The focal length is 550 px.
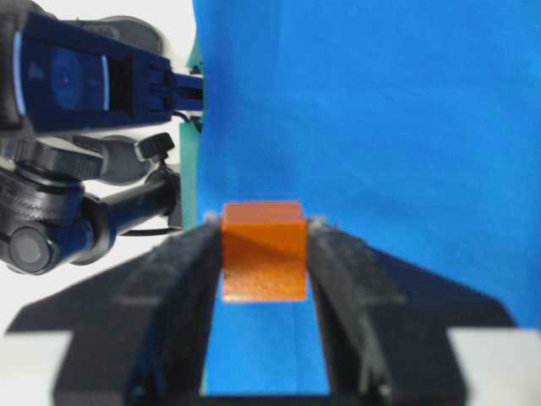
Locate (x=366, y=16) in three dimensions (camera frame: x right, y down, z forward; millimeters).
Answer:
(61, -120, 340)

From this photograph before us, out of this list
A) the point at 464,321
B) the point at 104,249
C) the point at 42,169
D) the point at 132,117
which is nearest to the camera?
the point at 464,321

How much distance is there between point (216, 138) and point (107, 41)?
0.515 feet

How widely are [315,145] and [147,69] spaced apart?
0.155 m

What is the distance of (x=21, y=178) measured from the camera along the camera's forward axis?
23.8cm

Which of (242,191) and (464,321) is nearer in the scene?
(464,321)

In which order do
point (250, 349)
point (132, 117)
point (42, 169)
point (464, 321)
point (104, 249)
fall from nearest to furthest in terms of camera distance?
point (464, 321)
point (132, 117)
point (42, 169)
point (104, 249)
point (250, 349)

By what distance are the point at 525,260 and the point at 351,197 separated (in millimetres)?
118

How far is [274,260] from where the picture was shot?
15.6cm

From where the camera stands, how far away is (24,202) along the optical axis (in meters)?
0.238

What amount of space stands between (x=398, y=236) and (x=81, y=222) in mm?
202

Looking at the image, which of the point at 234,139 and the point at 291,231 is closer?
the point at 291,231

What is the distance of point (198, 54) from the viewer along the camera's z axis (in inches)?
13.21

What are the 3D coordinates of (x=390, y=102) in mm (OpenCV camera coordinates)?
(78, -68, 347)

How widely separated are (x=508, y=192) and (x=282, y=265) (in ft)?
0.790

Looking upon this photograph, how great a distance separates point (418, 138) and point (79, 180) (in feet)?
0.684

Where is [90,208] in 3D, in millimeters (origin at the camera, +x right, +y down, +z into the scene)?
(-86, -1, 269)

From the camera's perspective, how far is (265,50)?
13.55 inches

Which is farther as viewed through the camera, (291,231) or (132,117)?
(132,117)

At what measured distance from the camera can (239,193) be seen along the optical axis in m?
0.355

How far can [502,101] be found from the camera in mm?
335

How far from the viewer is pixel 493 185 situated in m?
0.346

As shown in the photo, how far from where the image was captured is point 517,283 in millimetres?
355
